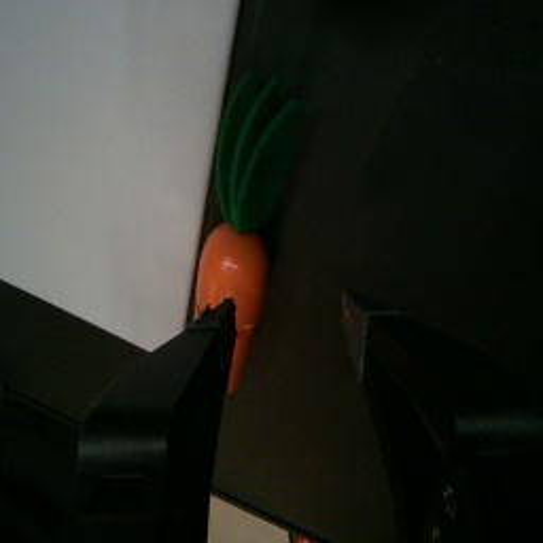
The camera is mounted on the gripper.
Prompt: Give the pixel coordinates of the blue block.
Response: This image doesn't seem to have a blue block in it.

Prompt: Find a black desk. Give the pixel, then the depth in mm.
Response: (359, 234), 170 millimeters

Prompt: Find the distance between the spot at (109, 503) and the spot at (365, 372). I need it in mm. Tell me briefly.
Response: Estimated: 88 millimeters.

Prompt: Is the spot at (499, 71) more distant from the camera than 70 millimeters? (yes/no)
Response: Yes

